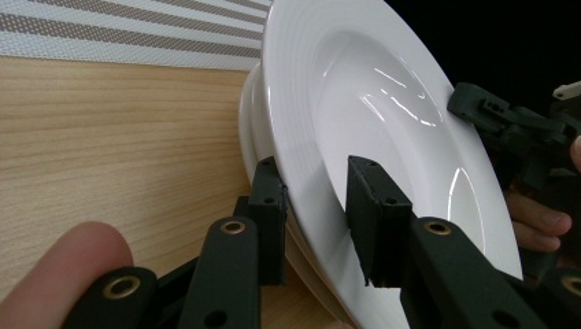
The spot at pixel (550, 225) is 8.8 centimetres above the table.
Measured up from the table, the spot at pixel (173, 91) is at 0.0 centimetres.
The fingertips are 5.9 centimetres off the table.
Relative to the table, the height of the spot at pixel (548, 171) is 10.3 centimetres.
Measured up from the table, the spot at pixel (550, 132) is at 11.8 centimetres.
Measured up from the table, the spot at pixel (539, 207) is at 8.7 centimetres.
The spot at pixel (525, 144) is 10.2 centimetres above the table.
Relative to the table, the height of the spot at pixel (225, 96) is 0.0 centimetres.
